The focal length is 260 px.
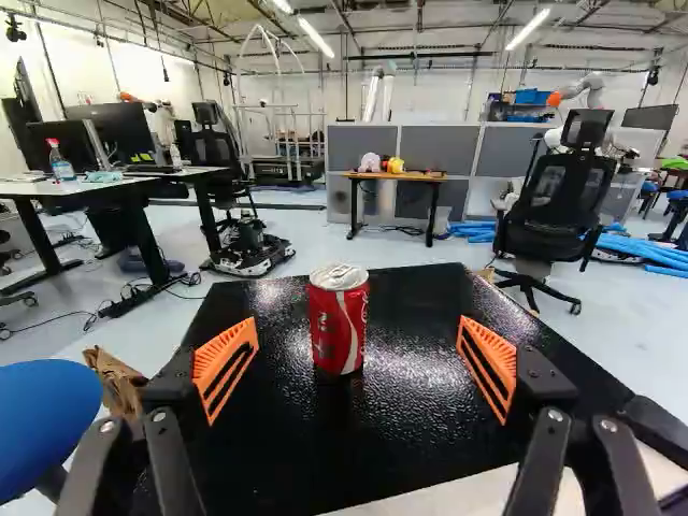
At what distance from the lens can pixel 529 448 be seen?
0.092 m

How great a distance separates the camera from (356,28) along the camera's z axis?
20.166ft

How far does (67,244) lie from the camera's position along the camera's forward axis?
277.7 centimetres

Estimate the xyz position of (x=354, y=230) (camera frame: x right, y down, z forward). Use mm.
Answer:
(-7, -461, 3010)

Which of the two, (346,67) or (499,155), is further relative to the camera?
(346,67)

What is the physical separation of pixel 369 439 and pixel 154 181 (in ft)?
6.312

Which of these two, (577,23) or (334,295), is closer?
(334,295)

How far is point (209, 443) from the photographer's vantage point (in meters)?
0.204

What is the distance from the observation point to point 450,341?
315 millimetres

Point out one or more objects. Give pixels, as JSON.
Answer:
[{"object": "stool", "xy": [48, 419]}]

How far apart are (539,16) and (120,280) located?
8.483 m

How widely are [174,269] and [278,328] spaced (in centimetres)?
219.7

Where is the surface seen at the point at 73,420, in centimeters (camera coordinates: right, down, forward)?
(-49.3, 26.4, 43.1)

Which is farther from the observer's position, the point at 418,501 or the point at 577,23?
the point at 577,23

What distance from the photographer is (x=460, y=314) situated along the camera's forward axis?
1.200 feet

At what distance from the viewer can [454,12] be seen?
5.787 m

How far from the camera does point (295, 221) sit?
3510 millimetres

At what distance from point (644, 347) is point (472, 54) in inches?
293.27
